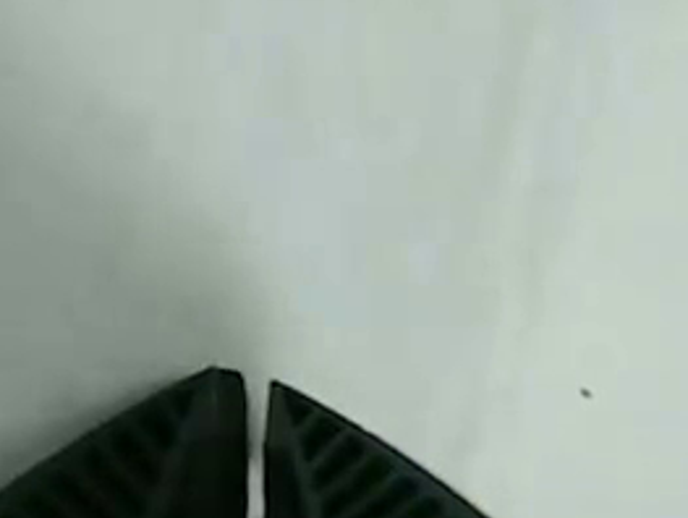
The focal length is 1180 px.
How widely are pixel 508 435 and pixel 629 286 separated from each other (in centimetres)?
2.1

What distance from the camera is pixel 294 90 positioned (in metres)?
0.12

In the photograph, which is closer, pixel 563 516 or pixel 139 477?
pixel 139 477

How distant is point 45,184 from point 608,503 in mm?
72

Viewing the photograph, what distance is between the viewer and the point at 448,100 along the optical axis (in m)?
0.12

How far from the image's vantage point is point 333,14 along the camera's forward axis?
11.9 cm

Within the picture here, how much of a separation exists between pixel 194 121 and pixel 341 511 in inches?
1.62

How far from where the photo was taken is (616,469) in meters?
0.14

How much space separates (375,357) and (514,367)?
0.02 metres

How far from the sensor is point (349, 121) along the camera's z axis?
12.1cm

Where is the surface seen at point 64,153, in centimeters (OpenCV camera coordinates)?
(-2.7, -1.0, 11.4)

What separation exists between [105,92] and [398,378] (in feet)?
0.14

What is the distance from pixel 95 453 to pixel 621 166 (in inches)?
2.52

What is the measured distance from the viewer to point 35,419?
0.12m

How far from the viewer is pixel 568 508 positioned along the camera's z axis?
13.4 centimetres

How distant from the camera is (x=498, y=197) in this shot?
0.13 metres

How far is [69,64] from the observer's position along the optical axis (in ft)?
0.37

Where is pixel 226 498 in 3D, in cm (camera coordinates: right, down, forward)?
(-1.2, 2.4, 11.8)

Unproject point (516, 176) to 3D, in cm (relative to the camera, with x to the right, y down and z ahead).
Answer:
(1.8, -0.9, 12.7)
